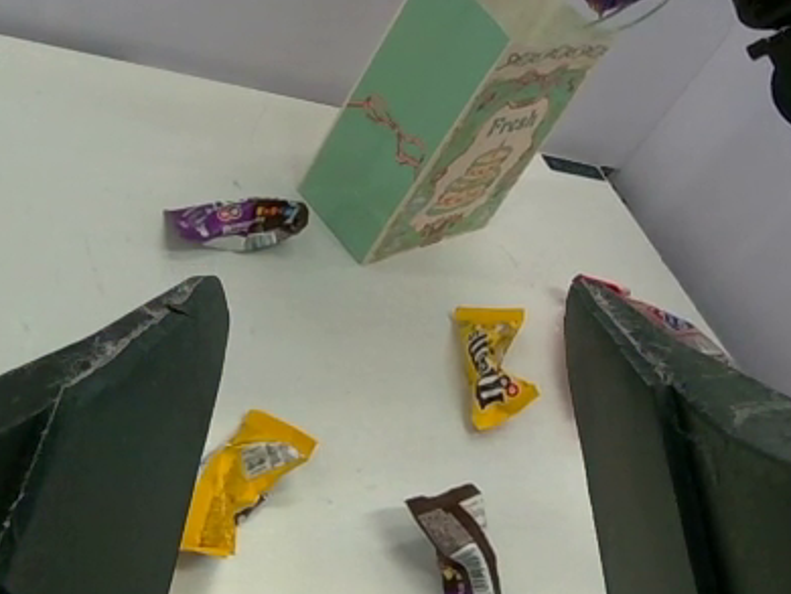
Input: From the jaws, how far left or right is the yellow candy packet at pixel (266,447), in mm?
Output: left 100 mm
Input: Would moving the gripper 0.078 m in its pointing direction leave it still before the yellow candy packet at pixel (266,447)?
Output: yes
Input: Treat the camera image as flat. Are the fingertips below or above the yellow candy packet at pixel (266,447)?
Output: above
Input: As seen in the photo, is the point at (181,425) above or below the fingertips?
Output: below
